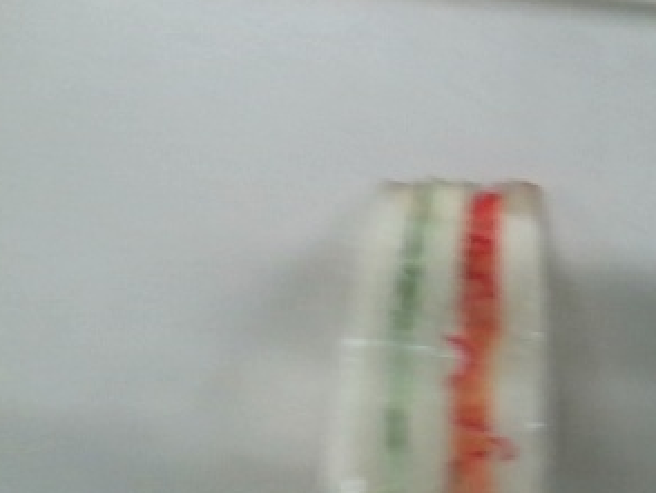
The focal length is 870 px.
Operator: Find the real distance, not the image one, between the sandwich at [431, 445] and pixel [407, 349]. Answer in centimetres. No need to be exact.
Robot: Around 2 centimetres
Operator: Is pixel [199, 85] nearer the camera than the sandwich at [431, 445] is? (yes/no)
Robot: No
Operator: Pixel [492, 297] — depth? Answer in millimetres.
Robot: Around 210 millimetres
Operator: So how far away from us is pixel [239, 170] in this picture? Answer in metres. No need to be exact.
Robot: Around 0.27 metres
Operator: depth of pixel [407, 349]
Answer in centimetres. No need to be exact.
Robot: Around 20 centimetres
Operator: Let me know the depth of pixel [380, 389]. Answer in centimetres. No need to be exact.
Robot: Around 20 centimetres
